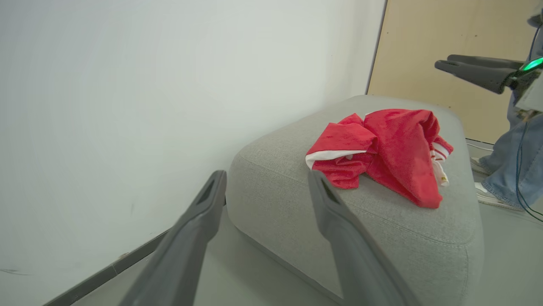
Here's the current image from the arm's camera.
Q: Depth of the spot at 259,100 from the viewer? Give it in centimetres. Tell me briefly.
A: It's about 86.7cm away.
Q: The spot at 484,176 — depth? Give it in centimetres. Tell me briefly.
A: The depth is 103.5cm.
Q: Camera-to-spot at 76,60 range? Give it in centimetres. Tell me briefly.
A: Roughly 40.1cm from the viewpoint.
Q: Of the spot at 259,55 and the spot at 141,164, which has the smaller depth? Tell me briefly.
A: The spot at 141,164 is the nearer one.
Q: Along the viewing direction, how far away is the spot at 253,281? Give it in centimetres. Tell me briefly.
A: Roughly 59.7cm.
